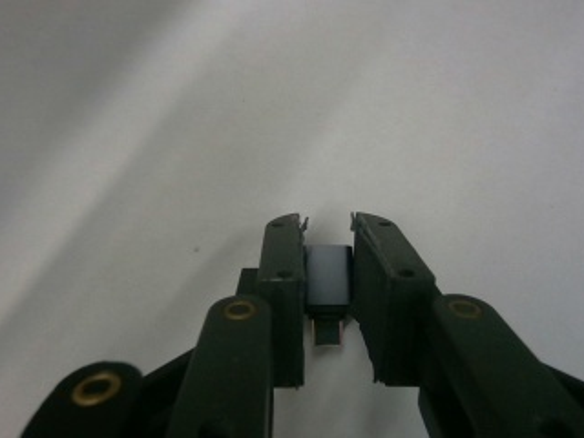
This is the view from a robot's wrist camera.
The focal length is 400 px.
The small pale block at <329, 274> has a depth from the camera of 0.090 metres.
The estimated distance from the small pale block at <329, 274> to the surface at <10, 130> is 0.115 metres.
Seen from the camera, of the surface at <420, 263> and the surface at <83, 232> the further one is the surface at <83, 232>.
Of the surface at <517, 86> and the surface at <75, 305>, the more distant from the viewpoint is the surface at <517, 86>.
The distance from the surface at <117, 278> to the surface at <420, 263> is 0.085 metres.
